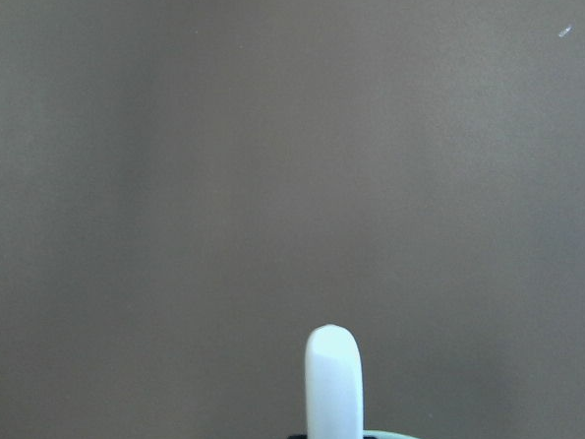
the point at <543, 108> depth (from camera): 255 millimetres.
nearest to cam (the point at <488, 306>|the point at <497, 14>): The point at <488, 306>.
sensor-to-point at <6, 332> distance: 274 millimetres.
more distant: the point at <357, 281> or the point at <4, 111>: The point at <4, 111>.
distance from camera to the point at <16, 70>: 341 millimetres.
